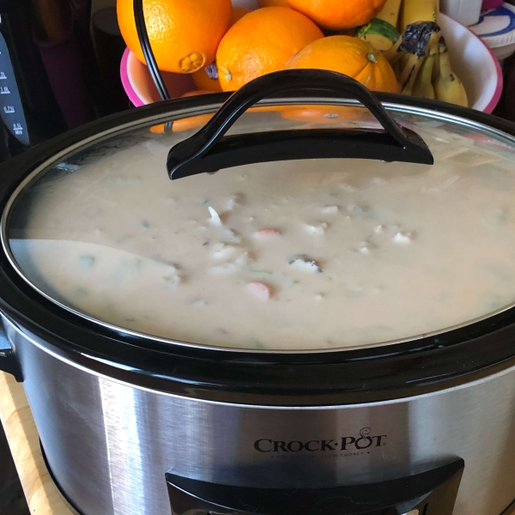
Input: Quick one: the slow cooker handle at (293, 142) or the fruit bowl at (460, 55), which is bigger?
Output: fruit bowl
